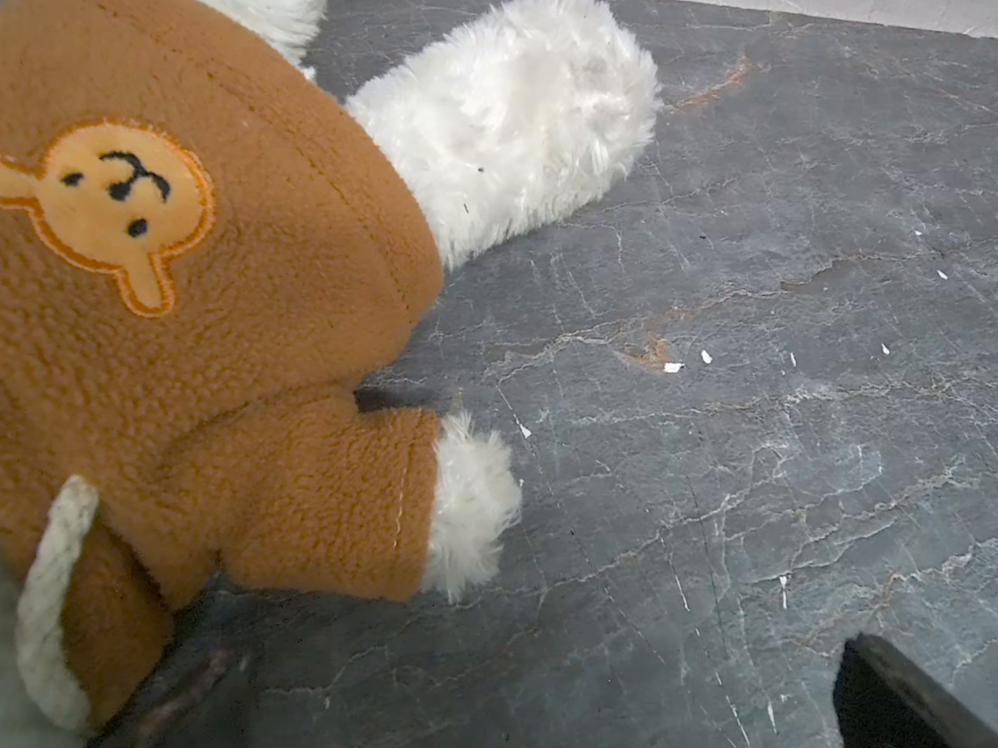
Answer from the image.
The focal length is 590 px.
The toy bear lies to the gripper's left.
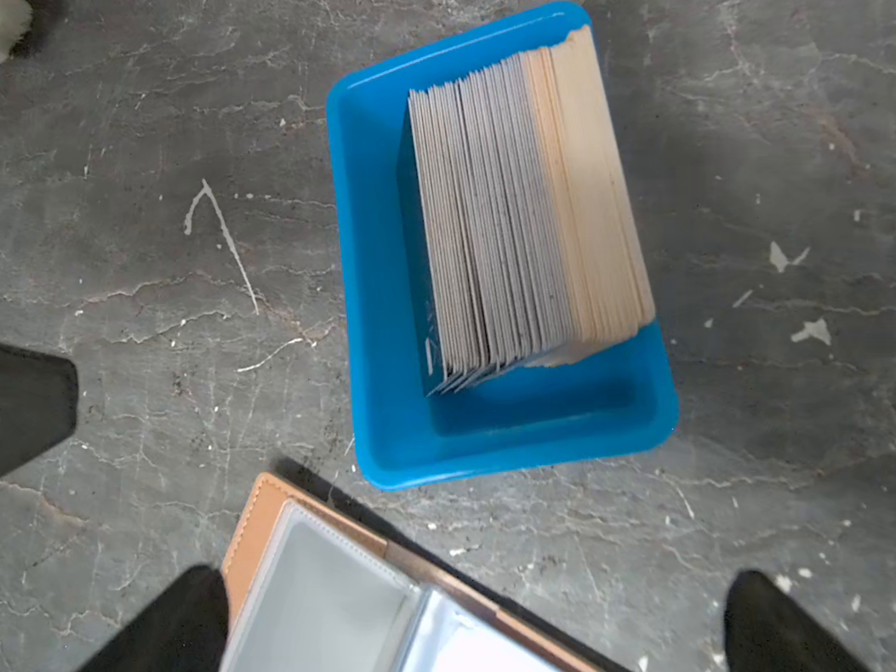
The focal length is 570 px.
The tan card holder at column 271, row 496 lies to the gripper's left.
